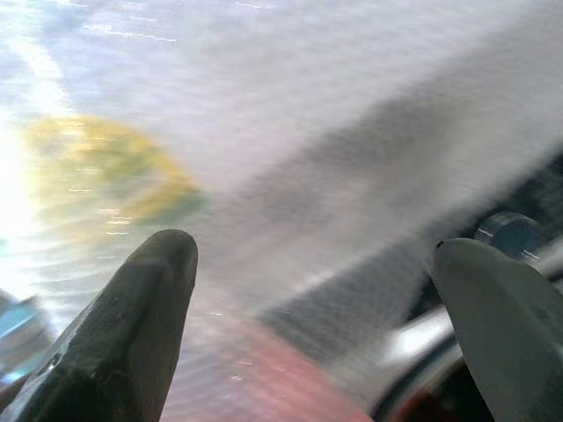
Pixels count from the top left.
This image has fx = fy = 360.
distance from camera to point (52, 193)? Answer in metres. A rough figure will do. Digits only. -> 0.15
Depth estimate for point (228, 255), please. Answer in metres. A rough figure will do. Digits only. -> 0.20
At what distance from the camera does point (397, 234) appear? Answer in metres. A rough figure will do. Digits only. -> 0.23
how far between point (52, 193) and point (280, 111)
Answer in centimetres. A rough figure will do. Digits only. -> 10
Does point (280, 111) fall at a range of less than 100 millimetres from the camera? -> Nope
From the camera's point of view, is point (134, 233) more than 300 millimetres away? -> Nope
